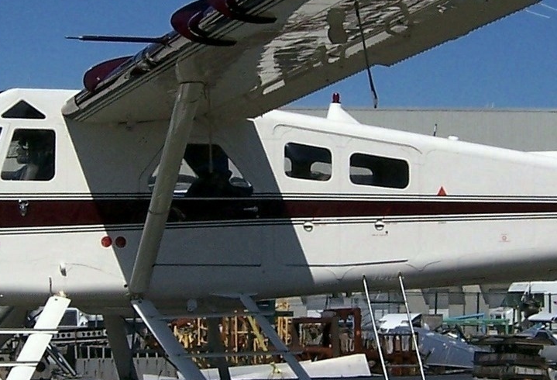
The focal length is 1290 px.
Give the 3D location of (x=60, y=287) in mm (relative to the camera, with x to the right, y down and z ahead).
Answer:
(-1711, 764, 10094)

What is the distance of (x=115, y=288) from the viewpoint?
10.2 meters

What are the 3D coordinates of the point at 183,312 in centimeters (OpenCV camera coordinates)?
(-79, 102, 1070)

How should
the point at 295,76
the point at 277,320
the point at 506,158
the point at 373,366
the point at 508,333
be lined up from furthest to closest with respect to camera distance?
the point at 508,333 > the point at 277,320 > the point at 373,366 > the point at 506,158 > the point at 295,76

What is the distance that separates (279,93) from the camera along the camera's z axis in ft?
32.4

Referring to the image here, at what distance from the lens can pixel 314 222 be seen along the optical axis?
10713 mm

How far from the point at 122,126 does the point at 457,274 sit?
316 cm

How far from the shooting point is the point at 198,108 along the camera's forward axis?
9614 mm

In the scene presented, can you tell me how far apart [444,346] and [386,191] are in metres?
17.0

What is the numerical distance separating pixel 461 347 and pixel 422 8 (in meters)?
20.0

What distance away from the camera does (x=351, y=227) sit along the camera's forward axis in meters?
10.8

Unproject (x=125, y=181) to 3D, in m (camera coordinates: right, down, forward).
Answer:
(-1.22, -0.07, 10.31)

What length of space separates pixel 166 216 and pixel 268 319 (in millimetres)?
1398

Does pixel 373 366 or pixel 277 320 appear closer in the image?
pixel 373 366

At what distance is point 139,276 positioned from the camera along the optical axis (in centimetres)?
1001

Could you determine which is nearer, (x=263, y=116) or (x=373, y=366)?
(x=263, y=116)

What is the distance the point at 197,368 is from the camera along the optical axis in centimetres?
997

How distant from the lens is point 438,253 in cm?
1097

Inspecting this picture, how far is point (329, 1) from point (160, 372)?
1242cm

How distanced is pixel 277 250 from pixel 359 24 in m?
2.95

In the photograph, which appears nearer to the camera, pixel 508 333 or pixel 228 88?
pixel 228 88

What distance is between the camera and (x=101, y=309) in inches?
417

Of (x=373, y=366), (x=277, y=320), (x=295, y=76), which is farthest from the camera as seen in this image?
(x=277, y=320)
